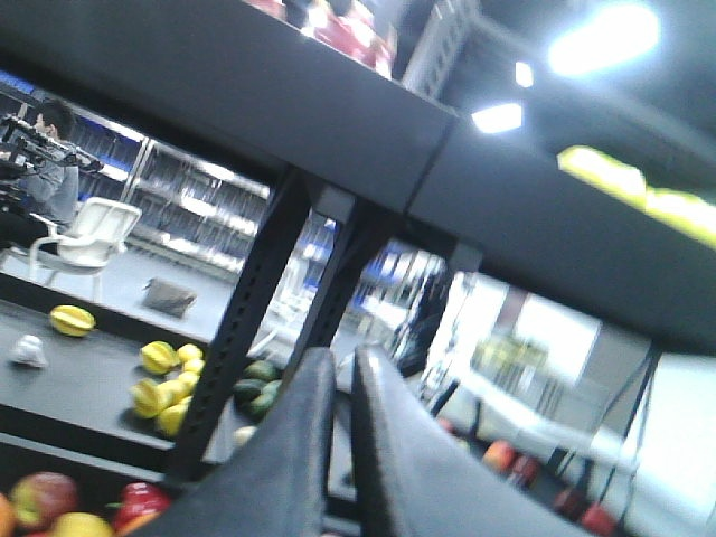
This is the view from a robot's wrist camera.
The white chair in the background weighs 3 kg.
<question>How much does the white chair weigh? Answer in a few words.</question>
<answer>3 kg</answer>
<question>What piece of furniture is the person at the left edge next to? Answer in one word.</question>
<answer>Chair</answer>
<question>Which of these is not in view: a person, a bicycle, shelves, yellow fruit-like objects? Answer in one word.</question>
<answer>Bicycle</answer>
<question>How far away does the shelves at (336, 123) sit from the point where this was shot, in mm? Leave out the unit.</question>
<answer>488</answer>
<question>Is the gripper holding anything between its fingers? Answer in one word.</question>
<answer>No</answer>
